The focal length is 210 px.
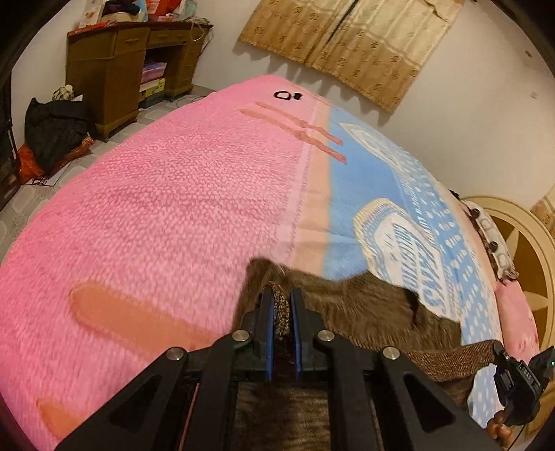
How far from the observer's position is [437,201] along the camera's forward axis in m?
0.72

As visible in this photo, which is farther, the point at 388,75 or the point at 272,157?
the point at 388,75

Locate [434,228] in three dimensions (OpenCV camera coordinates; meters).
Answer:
(0.455, -0.030, 0.508)

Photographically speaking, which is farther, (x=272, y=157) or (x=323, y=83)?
(x=323, y=83)

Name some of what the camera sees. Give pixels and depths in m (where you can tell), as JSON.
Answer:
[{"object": "wooden desk", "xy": [114, 69]}, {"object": "pink fleece blanket", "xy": [156, 208], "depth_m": 0.190}, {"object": "small brown fuzzy knit garment", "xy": [364, 305], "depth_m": 0.233}]

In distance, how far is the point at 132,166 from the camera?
0.21 metres

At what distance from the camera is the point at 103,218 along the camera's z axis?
15.7cm

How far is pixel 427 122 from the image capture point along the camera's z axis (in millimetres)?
1420

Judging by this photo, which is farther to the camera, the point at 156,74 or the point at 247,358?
the point at 156,74

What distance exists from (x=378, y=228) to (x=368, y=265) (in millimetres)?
105

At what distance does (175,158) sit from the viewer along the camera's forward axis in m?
0.24

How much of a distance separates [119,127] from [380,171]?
153.8 cm

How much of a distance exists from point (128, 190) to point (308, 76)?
1.88m

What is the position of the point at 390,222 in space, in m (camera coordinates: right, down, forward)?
(0.223, -0.032, 0.389)

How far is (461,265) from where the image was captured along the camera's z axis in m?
0.47

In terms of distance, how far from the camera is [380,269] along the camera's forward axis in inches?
11.54

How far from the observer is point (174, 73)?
3.935ft

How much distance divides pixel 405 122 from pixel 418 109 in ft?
0.63
